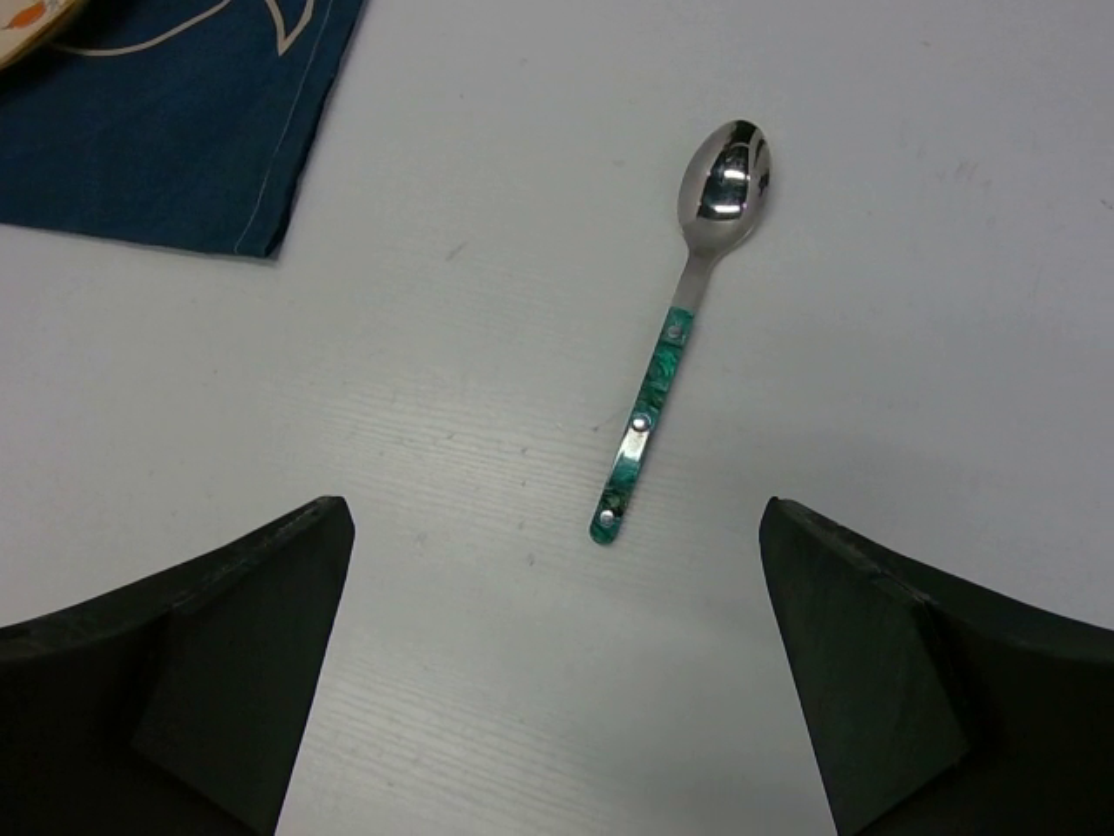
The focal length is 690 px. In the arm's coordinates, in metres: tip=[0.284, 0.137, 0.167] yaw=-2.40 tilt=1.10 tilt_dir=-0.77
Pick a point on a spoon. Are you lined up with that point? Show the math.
Spoon: at (724, 187)
Spot straight below the gripper: (597, 551)
Error right in the image ~ 0.065 m
Error up in the image ~ 0.167 m
Image right, in the arm's axes = (cos(yaw), sin(yaw)) = (cos(-2.40), sin(-2.40)) = (-0.737, -0.675)
Image up, in the arm's axes = (-sin(yaw), cos(yaw)) = (0.675, -0.737)
Move = error right * image right + error up * image up = 0.065 * (-0.737, -0.675) + 0.167 * (0.675, -0.737) = (0.065, -0.167) m
Target = tip + move = (0.284, 0.137) + (0.065, -0.167) = (0.349, -0.030) m
Length of the move = sqrt(0.065**2 + (-0.167)**2) = 0.179 m
Lined up (within 0.02 m)? 0.179 >= 0.02, so no
